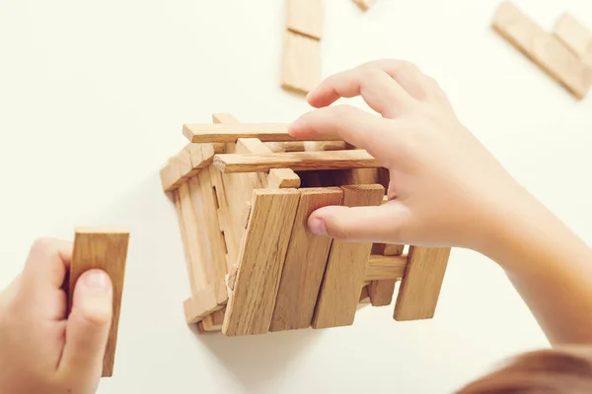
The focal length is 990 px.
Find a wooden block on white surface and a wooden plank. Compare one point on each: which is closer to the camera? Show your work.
Wooden block on white surface: at (300, 63), depth ≈ 75.2 cm
Wooden plank: at (295, 162), depth ≈ 52.0 cm
Comparison: 52.0 < 75.2
Closer to the camera: wooden plank
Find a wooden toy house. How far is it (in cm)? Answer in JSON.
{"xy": [275, 238], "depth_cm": 51.4}
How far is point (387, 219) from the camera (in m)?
0.49
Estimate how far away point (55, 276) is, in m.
0.44
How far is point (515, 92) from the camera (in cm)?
86.2
